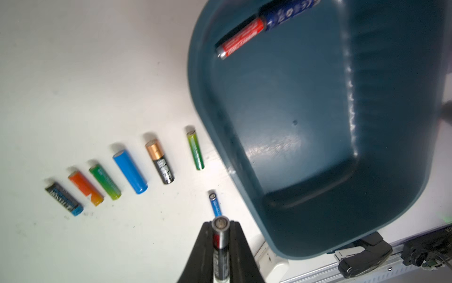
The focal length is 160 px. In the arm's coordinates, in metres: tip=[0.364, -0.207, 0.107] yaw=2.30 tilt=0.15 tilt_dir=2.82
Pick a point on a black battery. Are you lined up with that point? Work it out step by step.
Black battery: at (221, 241)
Where the gripper would land: (224, 229)
Gap right in the picture ≈ -0.003 m
Gap up in the picture ≈ 0.007 m, after correcting for the viewing angle (in raw pixels, the point is below the landing spot)
Picture right, in the arm's axes = (cos(yaw), sin(yaw)) = (cos(2.30), sin(2.30)) = (-0.666, 0.746)
Picture up, in the arm's axes = (-sin(yaw), cos(yaw)) = (-0.746, -0.666)
Move = gap right × picture right + gap up × picture up = -0.003 × (-0.666, 0.746) + 0.007 × (-0.746, -0.666) = (-0.003, -0.007) m
New position = tip + move = (0.364, -0.207) + (-0.003, -0.007) = (0.361, -0.214) m
Length of the move = √((-0.003)² + (-0.007)²) = 0.008 m
Lined up (within 0.02 m)? 0.008 < 0.02, so yes
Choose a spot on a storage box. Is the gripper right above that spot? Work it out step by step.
Storage box: at (349, 80)
Where the gripper would land: (224, 229)
Gap right in the picture ≈ 0.148 m
Gap up in the picture ≈ 0.072 m
Picture right, in the arm's axes = (cos(yaw), sin(yaw)) = (cos(2.30), sin(2.30)) = (-0.666, 0.746)
Picture up, in the arm's axes = (-sin(yaw), cos(yaw)) = (-0.746, -0.666)
Move = gap right × picture right + gap up × picture up = 0.148 × (-0.666, 0.746) + 0.072 × (-0.746, -0.666) = (-0.152, 0.062) m
New position = tip + move = (0.364, -0.207) + (-0.152, 0.062) = (0.212, -0.145) m
Length of the move = √((-0.152)² + 0.062²) = 0.164 m
Lined up (within 0.02 m)? 0.164 ≥ 0.02, so no
